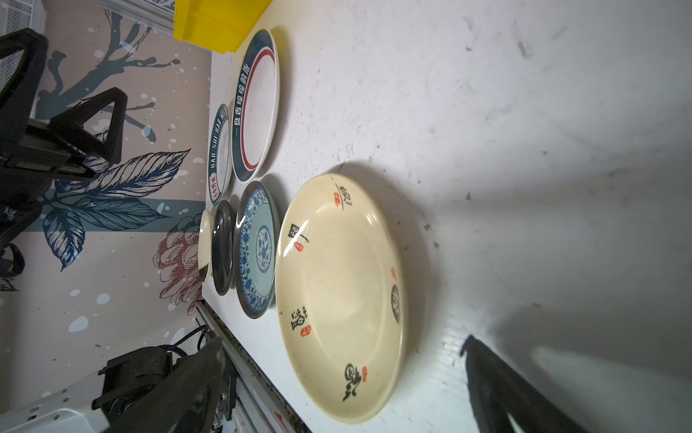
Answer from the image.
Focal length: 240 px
| more distant of the spot at pixel (256, 220) / the cream plate located at (337, 292) | spot at pixel (256, 220) |
| the spot at pixel (101, 184) depth beyond the spot at pixel (449, 140) (inches) | 19 |
| direct distance the cream plate located at (337, 292)–the spot at pixel (256, 220) (inches) | 7 |
